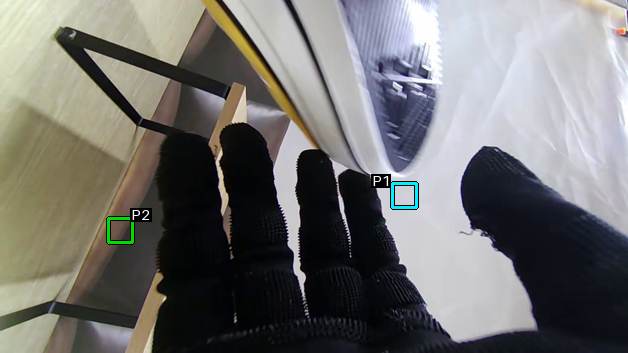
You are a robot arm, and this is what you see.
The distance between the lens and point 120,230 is 41.4 cm.
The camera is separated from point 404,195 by 52.8 cm.
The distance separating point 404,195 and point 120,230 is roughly 49.1 cm.
